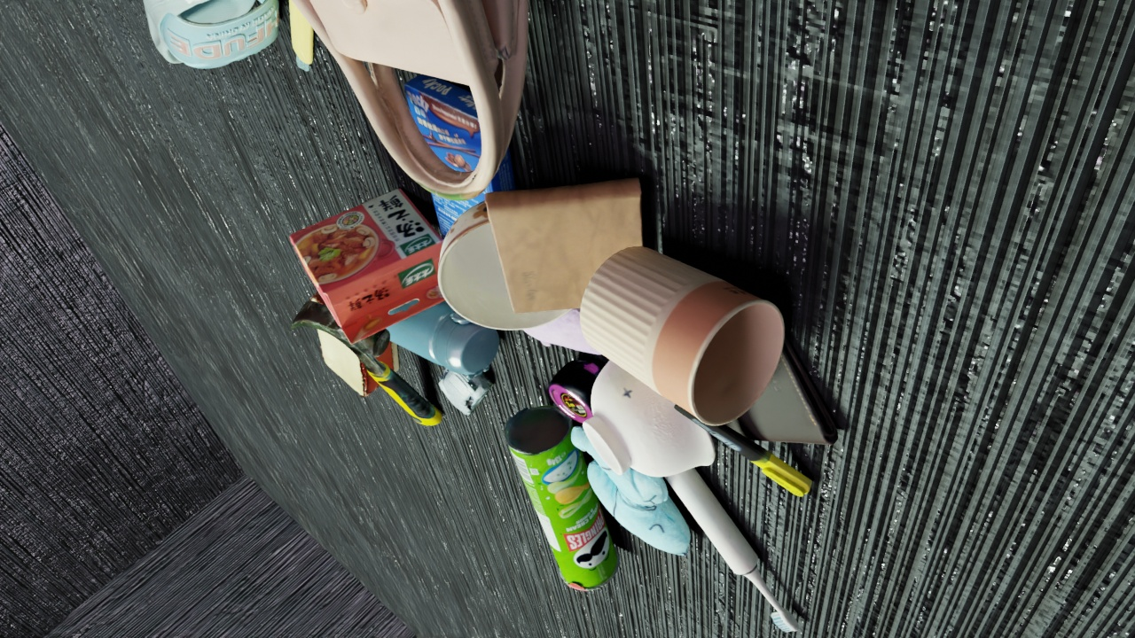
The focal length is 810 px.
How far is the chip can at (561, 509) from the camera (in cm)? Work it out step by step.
Edge pixels: (527, 407), (600, 586)
True span across the line of sight ≈ 20.5 cm
Apparent span = √((600 − 527)² + (586 − 407)²) = 193 px
Distance from the camera = focal length × true span / apparent span = 810 × 20.5 / 193 = 86.0 cm
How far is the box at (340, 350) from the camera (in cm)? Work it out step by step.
Edge pixels: (315, 294), (397, 369)
True span across the line of sight ≈ 14.1 cm
Apparent span = √((397 − 315)² + (369 − 294)²) = 111 px
Distance from the camera = focal length × true span / apparent span = 810 × 14.1 / 111 = 102.9 cm
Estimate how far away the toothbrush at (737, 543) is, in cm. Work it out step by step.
Edge pixels: (679, 474), (795, 632)
True span across the line of sight ≈ 17.3 cm
Apparent span = √((795 − 679)² + (632 − 474)²) = 196 px
Distance from the camera = focal length × true span / apparent span = 810 × 17.3 / 196 = 71.5 cm
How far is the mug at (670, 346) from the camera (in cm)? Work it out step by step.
Edge pixels: (585, 289), (773, 376)
True span across the line of sight ≈ 13.5 cm
Apparent span = √((773 − 585)² + (376 − 289)²) = 207 px
Distance from the camera = focal length × true span / apparent span = 810 × 13.5 / 207 = 52.8 cm
